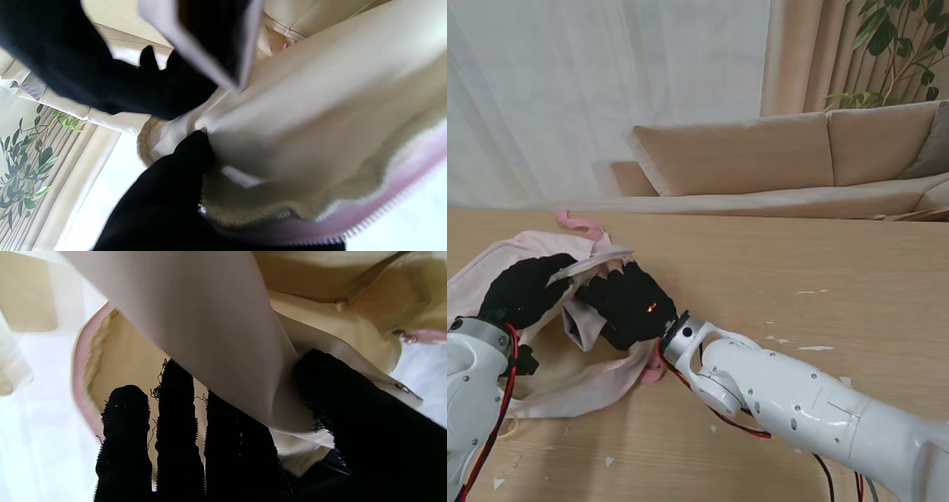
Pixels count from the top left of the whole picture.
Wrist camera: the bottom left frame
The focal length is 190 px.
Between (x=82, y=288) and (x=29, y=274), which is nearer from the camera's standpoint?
(x=29, y=274)

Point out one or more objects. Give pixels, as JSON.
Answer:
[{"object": "pouch", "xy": [209, 338]}]

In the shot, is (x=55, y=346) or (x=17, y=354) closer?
(x=17, y=354)

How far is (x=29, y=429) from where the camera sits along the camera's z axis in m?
0.322

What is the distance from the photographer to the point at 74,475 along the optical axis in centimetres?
39.4

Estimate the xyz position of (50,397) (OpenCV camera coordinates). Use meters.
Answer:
(-0.308, 0.039, 0.342)

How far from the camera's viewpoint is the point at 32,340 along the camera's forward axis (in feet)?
1.019

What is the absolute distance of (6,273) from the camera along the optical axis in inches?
10.80

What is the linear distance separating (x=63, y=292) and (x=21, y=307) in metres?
0.070

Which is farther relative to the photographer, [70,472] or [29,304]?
[70,472]

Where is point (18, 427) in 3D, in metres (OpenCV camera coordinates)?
(-0.334, 0.086, 0.310)

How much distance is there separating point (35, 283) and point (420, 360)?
3.508 metres

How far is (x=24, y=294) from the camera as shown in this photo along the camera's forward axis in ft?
0.966

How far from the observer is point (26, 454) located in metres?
0.323

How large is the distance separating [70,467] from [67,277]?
14.56 inches

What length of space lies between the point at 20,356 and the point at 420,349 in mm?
3541

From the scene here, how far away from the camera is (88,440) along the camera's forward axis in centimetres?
41.2

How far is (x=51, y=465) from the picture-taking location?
35.5 centimetres
